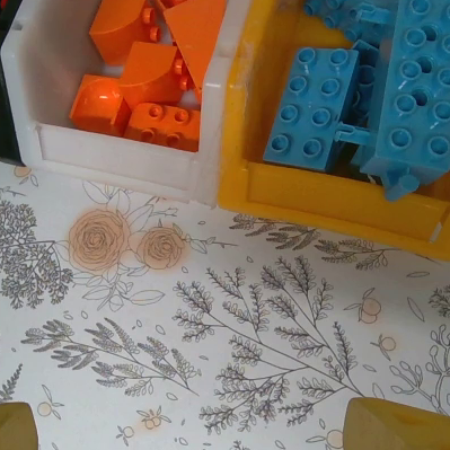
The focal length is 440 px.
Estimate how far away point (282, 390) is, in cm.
22.9
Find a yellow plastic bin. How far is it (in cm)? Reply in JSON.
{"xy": [435, 222], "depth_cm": 19.6}
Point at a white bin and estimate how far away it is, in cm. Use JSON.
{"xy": [47, 51], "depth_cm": 24.4}
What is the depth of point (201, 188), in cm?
22.7
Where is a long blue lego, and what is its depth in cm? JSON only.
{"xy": [318, 95], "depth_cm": 21.6}
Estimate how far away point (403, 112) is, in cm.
18.2
